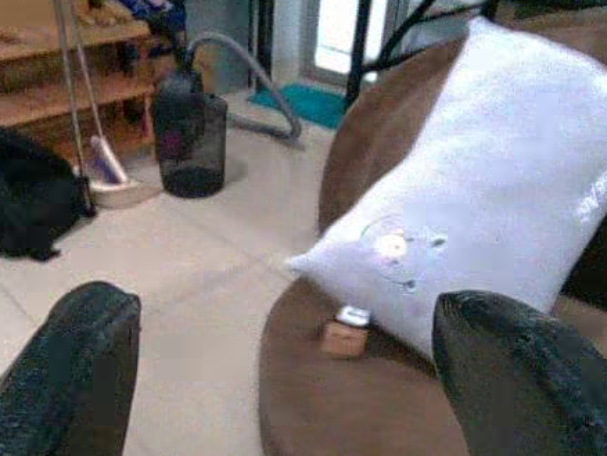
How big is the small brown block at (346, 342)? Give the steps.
Physical size ≈ 4.7 cm
Endpoints: (323, 336), (365, 347)
Apparent size = √((365 − 323)² + (347 − 336)²) = 43 px
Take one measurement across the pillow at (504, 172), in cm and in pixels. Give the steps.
Physical size ≈ 39.3 cm
Endpoints: (385, 329), (592, 59)
Apparent size = √((592 − 385)² + (329 − 59)²) = 340 px
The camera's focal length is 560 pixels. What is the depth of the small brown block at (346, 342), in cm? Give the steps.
Depth = focal length × physical size ÷ apparent size = 560 × 4.7 ÷ 43 = 61.2 cm
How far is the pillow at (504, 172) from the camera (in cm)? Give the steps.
Depth = focal length × physical size ÷ apparent size = 560 × 39.3 ÷ 340 = 64.7 cm
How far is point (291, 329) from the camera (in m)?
0.719
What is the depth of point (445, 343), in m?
0.103
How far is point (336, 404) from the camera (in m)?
0.601
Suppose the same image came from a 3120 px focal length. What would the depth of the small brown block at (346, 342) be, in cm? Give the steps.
Depth = focal length × physical size ÷ apparent size = 3120 × 4.7 ÷ 43 = 341.0 cm
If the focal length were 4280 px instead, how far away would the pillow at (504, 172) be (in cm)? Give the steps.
Depth = focal length × physical size ÷ apparent size = 4280 × 39.3 ÷ 340 = 494.7 cm
